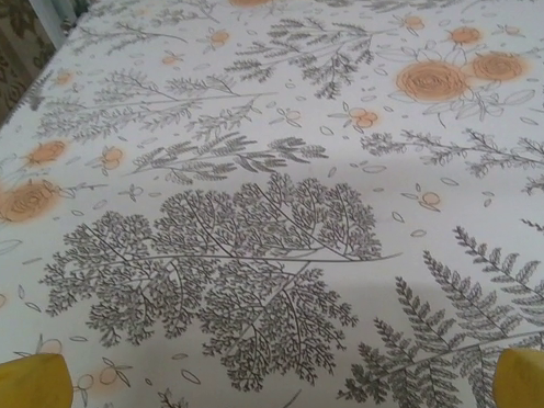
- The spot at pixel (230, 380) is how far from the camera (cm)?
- 15.7 cm
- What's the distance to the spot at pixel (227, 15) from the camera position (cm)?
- 34.1 cm
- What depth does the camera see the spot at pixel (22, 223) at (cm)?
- 22.5 cm
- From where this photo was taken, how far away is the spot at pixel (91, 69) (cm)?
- 31.7 cm
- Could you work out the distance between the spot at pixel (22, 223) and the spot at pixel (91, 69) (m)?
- 0.143 m
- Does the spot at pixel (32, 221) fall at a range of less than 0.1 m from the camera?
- no
